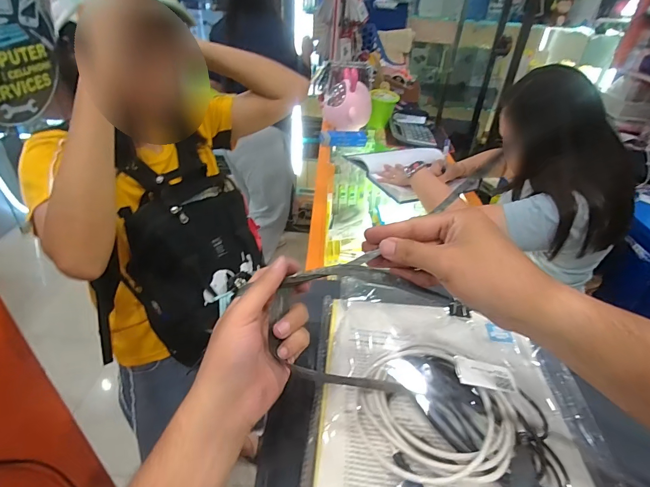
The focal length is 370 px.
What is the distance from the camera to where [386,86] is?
1.600m

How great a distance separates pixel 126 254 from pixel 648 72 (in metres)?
2.444

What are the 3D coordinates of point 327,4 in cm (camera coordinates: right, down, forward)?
(1.2, -105.4, 164.7)

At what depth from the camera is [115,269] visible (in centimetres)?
75.3

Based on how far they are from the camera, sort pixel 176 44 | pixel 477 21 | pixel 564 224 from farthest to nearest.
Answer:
pixel 477 21
pixel 564 224
pixel 176 44

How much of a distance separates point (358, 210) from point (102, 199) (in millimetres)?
973

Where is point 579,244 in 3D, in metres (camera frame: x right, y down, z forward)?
(0.540, 0.003, 0.791)

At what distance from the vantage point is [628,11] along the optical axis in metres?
2.063

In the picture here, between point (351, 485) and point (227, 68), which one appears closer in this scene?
point (351, 485)

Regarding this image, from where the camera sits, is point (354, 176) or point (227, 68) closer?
point (227, 68)

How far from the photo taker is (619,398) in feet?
0.841

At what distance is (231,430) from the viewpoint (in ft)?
0.918

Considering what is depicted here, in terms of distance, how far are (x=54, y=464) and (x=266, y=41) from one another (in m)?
1.923

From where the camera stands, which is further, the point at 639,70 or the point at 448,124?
the point at 448,124

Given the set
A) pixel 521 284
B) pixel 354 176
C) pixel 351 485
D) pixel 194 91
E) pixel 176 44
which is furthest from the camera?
pixel 354 176

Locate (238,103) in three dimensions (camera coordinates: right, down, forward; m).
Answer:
(-0.184, -0.300, 0.796)

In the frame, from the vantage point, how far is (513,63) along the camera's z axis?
7.403 ft

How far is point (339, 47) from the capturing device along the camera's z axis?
1.698 metres

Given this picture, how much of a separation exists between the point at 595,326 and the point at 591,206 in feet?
2.111

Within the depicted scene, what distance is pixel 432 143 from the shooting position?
137.5 centimetres

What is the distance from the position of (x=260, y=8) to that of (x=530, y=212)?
1.662 m

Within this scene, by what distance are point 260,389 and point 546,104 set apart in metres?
0.801

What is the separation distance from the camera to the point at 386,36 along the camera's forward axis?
2023 millimetres
